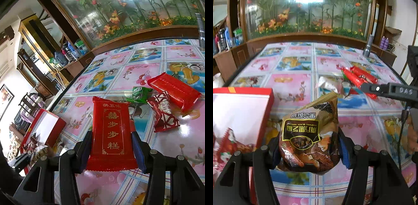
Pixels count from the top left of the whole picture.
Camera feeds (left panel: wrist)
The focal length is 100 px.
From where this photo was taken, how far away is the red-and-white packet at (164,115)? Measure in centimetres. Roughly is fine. Close to 12 centimetres.
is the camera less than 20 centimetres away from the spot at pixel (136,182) yep
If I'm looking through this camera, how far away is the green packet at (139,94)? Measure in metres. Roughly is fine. It's about 0.17 metres away.
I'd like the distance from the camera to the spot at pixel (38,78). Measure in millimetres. That's 3103 millimetres.
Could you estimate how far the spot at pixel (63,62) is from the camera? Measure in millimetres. 1691 millimetres, roughly.
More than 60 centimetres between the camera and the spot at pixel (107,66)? nope
